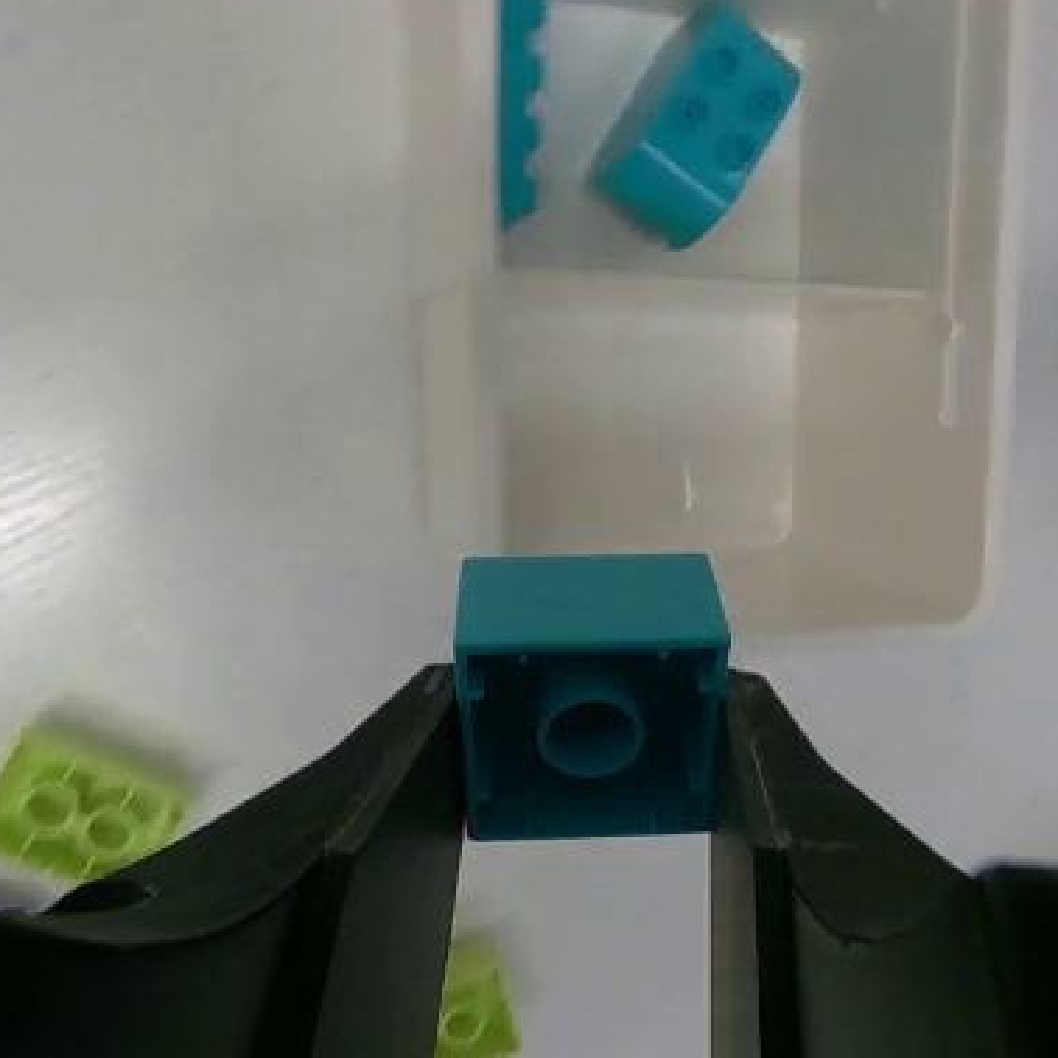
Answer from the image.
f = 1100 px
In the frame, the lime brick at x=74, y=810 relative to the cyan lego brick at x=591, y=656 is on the left.
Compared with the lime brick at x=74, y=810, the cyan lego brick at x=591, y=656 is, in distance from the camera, closer.
